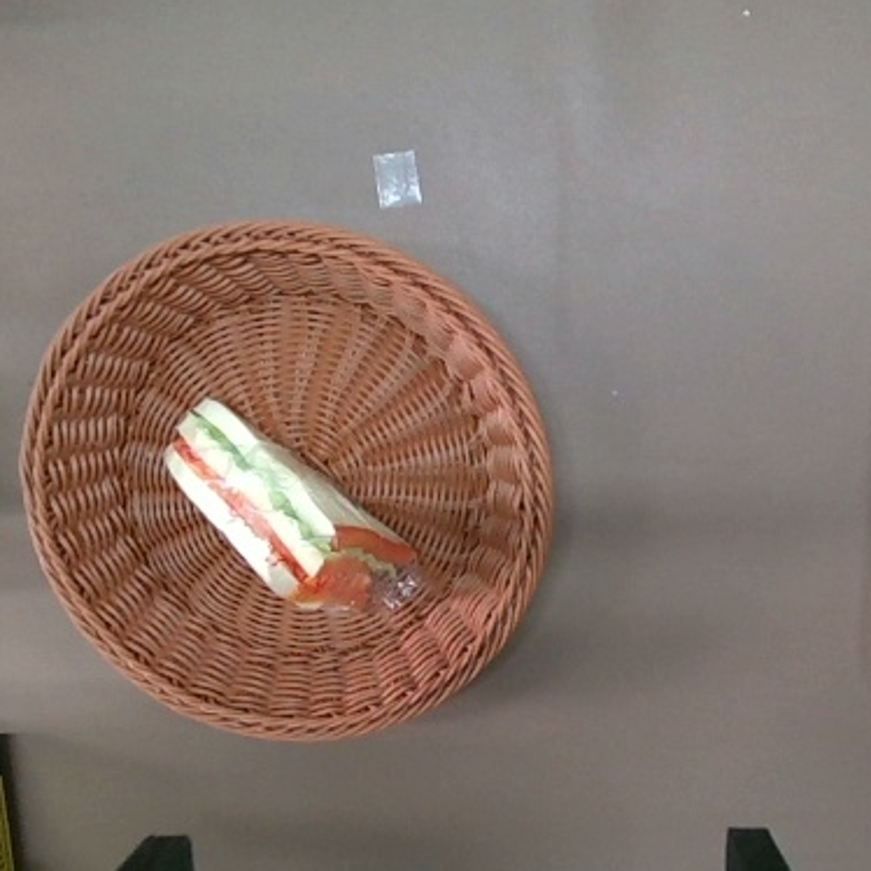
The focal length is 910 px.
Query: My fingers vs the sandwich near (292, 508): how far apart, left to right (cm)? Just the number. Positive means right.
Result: -10.1
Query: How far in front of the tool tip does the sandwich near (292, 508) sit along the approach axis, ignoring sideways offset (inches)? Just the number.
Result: 11.7
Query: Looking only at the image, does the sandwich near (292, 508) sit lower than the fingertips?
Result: no
